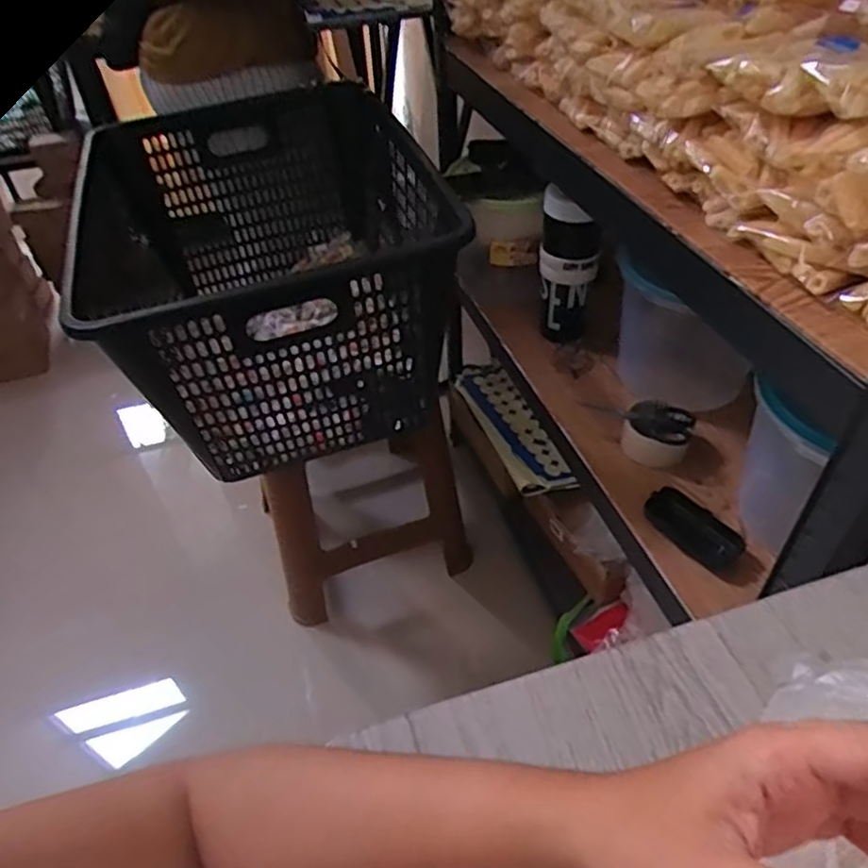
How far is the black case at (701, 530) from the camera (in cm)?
76.3
